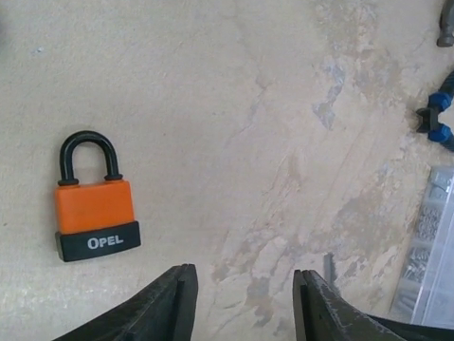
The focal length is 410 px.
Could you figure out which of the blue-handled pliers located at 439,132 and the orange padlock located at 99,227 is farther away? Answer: The blue-handled pliers is farther.
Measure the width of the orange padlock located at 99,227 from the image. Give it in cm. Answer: About 4.1 centimeters, judging by the image.
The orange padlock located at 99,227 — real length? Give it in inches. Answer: Roughly 2.8 inches at its longest.
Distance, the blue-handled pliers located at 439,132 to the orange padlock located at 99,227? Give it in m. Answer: approx 0.391 meters
